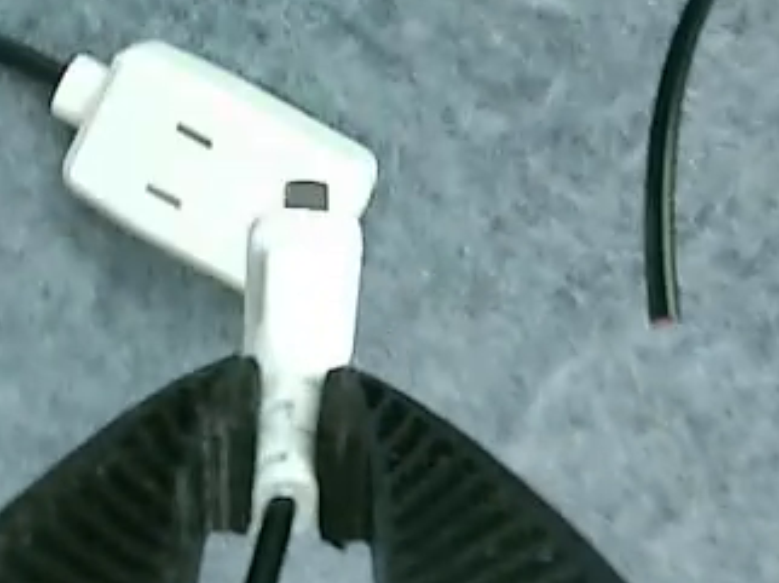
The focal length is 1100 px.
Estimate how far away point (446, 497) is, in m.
0.105
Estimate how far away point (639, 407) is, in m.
0.228
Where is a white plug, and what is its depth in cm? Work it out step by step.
Position in the image: (189, 151)
Edge pixels: (158, 246), (247, 82)
Apparent span = sqrt((247 - 158)^2 + (246 - 82)^2) = 187 px
True span ≈ 3.2 cm
Depth = focal length * true span / apparent span = 1100 * 3.2 / 187 = 18.8 cm
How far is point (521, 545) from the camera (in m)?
0.098
